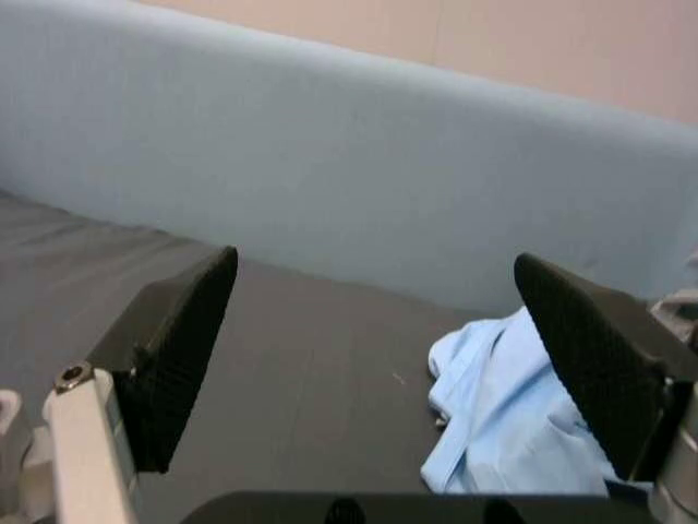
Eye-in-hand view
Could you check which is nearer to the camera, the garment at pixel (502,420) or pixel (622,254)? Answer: the garment at pixel (502,420)
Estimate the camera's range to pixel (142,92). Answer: 77.0 centimeters
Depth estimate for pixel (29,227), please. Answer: 70.9 centimeters
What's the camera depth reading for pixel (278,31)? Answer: 83.1 centimeters
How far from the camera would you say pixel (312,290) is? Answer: 71.2 centimeters
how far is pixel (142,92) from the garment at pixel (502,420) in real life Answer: 83.1 centimeters
